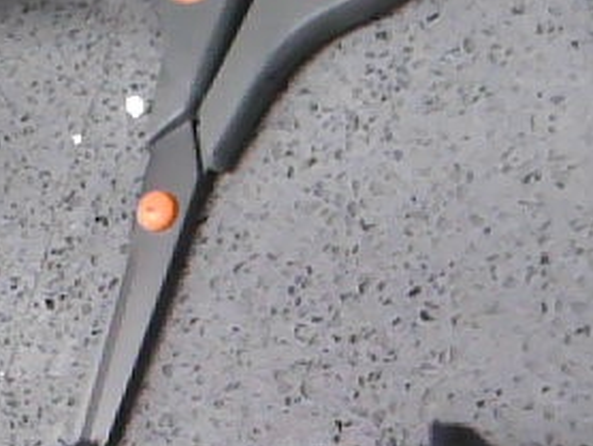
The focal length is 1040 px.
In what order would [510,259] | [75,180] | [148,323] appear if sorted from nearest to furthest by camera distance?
[510,259]
[148,323]
[75,180]

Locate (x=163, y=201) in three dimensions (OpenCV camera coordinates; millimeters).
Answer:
(-32, -5, 250)

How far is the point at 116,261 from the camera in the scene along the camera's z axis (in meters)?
0.258

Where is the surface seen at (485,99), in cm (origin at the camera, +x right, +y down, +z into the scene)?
(4.3, -2.8, 23.8)

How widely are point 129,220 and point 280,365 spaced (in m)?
0.057

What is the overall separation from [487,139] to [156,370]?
0.093 metres

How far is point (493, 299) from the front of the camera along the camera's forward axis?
0.728ft

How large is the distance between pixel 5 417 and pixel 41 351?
0.018m

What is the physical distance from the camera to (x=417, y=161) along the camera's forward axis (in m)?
0.239

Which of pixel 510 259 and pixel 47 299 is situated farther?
pixel 47 299

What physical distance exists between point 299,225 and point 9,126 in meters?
0.093

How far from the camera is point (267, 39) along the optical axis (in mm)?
252

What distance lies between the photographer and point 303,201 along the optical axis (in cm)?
24.6

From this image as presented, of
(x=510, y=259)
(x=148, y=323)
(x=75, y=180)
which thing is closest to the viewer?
(x=510, y=259)

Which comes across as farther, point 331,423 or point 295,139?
point 295,139

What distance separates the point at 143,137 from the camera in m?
0.267

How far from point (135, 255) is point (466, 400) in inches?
3.39

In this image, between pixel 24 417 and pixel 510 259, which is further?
pixel 24 417

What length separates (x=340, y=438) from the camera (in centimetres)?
22.4

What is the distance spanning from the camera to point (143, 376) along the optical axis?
0.245 m

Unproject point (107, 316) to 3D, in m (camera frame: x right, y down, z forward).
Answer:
(-0.046, 0.023, 0.254)

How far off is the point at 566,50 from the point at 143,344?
11.7cm

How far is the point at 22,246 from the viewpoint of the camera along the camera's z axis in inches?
10.63
